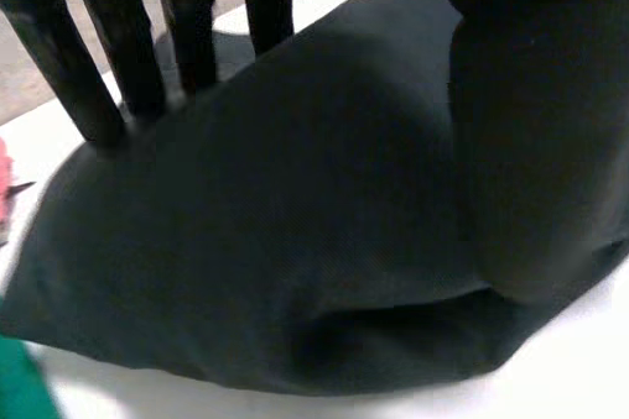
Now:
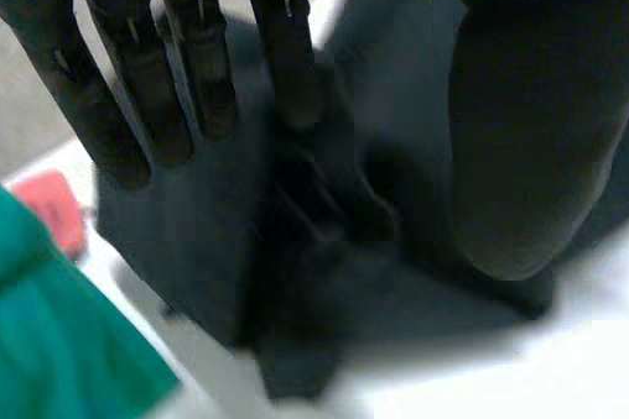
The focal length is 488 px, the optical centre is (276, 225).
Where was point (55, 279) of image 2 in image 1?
out of view
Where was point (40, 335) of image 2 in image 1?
out of view
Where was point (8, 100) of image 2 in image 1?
out of view
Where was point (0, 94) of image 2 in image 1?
out of view
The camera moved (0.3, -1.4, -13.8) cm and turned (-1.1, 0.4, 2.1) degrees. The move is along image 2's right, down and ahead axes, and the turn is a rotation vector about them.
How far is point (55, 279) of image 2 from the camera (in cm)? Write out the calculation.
In image 1: out of view, so can't triangulate
Depth by eye: about 31.8 cm
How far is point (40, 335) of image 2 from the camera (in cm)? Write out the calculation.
In image 1: out of view, so can't triangulate
Depth by eye: about 29.4 cm
